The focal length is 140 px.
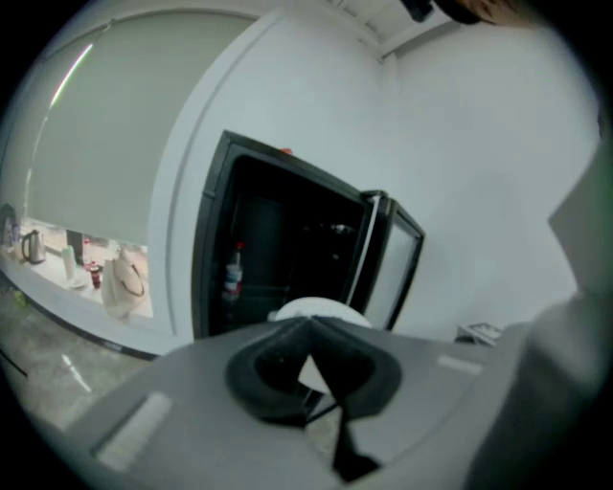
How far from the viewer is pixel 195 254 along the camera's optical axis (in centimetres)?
19.8

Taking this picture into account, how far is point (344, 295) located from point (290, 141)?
0.660m

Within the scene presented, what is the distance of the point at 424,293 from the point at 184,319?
3.578 ft

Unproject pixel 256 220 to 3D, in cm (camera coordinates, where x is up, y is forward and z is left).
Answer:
(8.9, 51.8, 19.6)

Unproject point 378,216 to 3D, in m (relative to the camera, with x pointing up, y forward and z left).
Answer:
(0.068, 0.329, -0.172)

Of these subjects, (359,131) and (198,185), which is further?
(359,131)

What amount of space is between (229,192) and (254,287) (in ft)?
1.370

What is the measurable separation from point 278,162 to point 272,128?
1.575 ft

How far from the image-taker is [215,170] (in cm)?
18.7

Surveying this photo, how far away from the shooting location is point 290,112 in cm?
53.6

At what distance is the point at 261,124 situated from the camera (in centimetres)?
50.3

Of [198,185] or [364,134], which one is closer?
[198,185]

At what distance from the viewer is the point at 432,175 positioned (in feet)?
1.711

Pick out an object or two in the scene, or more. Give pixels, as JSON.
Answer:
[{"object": "plate", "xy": [315, 309]}]

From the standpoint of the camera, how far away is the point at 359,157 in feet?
2.402

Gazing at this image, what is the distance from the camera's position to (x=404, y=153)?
63.7cm

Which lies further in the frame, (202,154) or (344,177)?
(344,177)

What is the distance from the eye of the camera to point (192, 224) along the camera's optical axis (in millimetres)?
476
